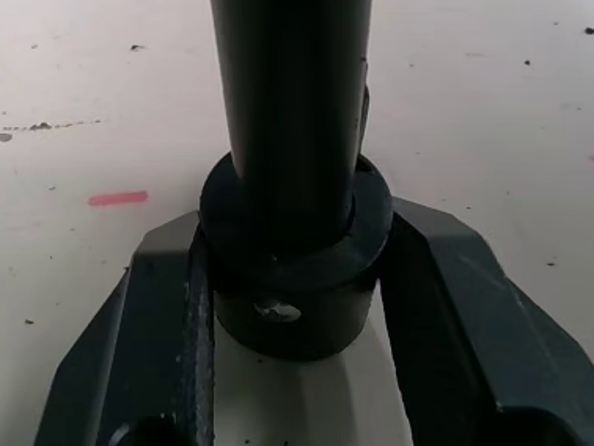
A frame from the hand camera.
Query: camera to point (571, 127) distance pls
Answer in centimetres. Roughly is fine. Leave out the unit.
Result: 14
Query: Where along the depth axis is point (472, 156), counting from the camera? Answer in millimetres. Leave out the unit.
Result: 131
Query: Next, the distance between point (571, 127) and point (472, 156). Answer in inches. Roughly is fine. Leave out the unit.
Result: 1
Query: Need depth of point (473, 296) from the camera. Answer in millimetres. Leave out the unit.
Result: 71
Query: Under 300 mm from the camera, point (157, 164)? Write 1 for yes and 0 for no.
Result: 1
